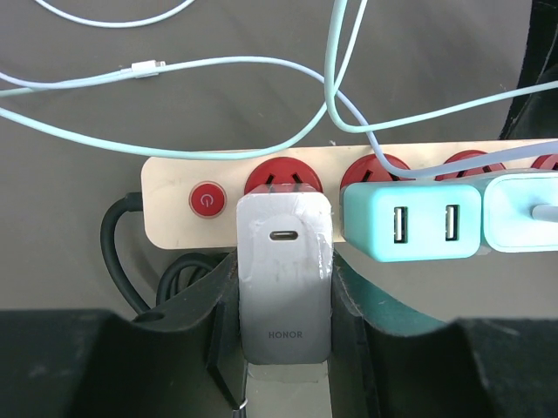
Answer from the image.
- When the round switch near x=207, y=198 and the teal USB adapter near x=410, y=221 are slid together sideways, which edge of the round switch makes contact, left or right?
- right
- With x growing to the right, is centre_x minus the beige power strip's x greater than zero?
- yes
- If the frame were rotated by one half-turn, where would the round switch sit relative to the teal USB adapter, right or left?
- right
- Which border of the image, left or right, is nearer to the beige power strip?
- left
